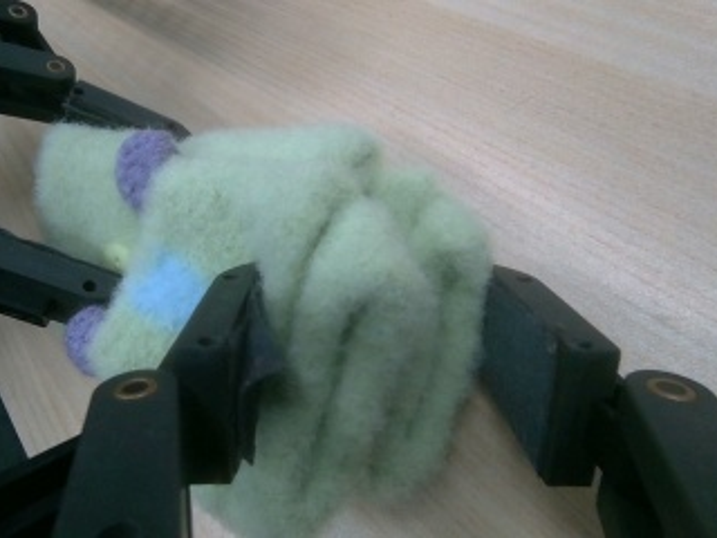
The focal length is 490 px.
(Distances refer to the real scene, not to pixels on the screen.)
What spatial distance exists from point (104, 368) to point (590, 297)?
10.0 cm

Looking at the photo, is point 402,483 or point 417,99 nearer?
point 402,483

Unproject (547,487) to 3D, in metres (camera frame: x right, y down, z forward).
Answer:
(0.038, 0.044, 0.099)

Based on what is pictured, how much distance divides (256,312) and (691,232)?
0.091 m

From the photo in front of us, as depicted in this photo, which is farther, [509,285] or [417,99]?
[417,99]

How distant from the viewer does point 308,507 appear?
8.9 cm

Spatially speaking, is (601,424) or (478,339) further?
(478,339)

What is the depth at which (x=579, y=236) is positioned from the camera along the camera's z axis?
0.113 m

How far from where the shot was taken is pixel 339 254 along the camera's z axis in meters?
0.082

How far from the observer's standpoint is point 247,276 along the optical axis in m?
0.085

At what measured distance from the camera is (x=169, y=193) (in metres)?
0.095

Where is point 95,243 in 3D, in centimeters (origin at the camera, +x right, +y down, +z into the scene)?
(-6.8, -0.7, 12.1)

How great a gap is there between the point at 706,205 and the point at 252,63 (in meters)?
0.141

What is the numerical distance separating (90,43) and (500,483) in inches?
9.44

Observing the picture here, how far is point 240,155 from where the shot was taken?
0.098 m

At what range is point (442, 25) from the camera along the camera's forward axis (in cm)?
14.5

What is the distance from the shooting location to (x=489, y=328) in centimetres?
9.2

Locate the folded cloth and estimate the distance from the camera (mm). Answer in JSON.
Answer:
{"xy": [357, 337], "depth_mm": 84}
